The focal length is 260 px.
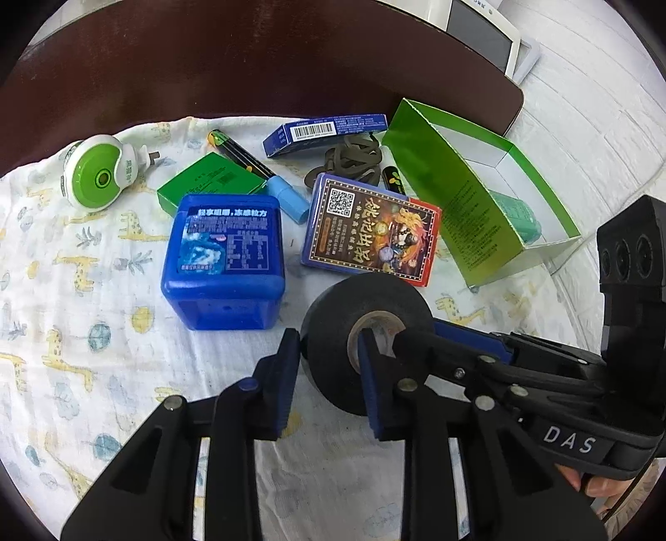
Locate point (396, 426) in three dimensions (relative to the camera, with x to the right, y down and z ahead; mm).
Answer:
(19, 47, 65)

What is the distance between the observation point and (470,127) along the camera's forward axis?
0.287m

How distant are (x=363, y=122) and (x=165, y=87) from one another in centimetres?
19.0

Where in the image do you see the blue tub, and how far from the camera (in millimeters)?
[224,258], 96 millimeters

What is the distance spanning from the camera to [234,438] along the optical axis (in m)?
0.054

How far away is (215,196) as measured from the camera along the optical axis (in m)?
0.109

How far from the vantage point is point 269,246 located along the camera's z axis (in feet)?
0.344

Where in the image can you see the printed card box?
(371, 233)

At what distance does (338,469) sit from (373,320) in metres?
0.086

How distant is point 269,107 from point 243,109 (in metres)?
0.026

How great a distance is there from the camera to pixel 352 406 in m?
0.113

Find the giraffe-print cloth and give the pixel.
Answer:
[83, 333]

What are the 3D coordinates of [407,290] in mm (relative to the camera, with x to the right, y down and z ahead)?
(41, 11, 139)

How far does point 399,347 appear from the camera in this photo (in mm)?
119

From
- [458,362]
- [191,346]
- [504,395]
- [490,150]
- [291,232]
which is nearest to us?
[504,395]

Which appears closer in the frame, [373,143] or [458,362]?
[458,362]

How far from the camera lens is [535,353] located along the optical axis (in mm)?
110

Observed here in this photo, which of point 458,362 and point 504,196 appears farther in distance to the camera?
point 504,196

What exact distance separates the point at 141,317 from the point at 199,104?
0.637 feet

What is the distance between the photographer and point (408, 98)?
24.3 cm
